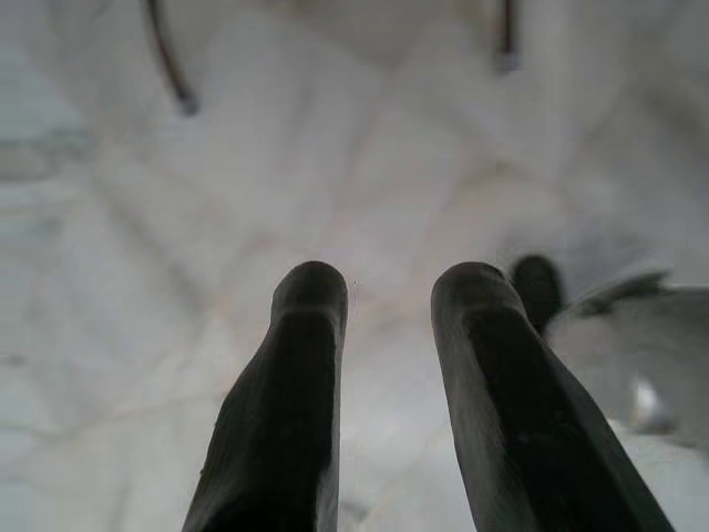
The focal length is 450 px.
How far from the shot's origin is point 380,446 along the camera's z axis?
2.153 feet

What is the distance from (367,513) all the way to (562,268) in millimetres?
452

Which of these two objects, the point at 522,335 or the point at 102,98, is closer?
the point at 522,335

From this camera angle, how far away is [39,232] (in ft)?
2.747

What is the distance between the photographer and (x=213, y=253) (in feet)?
2.340

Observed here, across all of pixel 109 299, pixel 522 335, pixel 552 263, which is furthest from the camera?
pixel 109 299

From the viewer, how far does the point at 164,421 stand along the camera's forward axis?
758 millimetres

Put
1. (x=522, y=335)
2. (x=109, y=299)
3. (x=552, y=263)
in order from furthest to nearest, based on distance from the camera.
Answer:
(x=109, y=299), (x=552, y=263), (x=522, y=335)

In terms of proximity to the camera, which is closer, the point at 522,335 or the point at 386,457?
the point at 522,335

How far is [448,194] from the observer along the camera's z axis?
0.631m

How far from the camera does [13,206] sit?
0.851 m

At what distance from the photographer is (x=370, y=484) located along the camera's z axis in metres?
0.661

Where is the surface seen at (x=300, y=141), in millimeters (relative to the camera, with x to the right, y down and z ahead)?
(-88, -188, 680)

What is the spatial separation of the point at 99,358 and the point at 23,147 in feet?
1.418

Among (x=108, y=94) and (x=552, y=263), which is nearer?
(x=552, y=263)

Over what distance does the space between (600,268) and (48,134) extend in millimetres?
978

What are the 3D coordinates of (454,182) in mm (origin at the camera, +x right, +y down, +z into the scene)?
(133, -117, 628)

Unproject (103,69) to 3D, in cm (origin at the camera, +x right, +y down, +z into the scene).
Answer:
(-47.3, -36.3, 82.4)

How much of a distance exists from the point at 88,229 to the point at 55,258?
88 mm

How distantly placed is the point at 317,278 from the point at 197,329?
681mm

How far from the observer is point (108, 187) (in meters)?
0.806

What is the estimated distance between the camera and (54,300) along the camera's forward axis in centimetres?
82.6

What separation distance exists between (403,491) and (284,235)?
1.359ft
